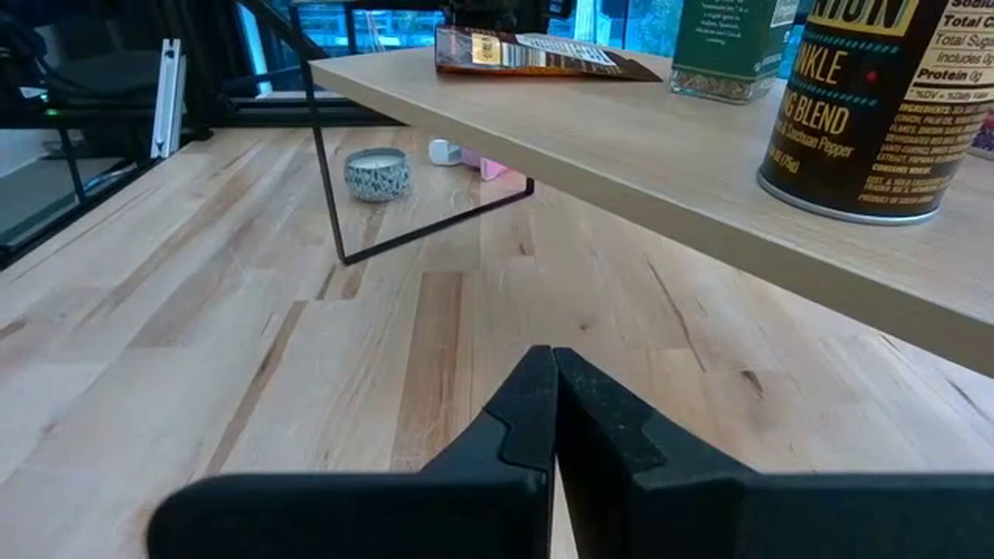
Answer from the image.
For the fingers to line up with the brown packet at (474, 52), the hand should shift 0.030 meters left.
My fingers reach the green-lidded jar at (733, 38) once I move 0.095 meters right, 0.081 meters up and 0.164 meters forward.
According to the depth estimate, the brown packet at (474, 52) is 0.289 meters from the camera.
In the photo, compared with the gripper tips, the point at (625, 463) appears lower.
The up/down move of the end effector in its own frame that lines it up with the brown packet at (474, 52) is 0.078 meters up.
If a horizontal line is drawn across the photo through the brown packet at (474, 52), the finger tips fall below it.
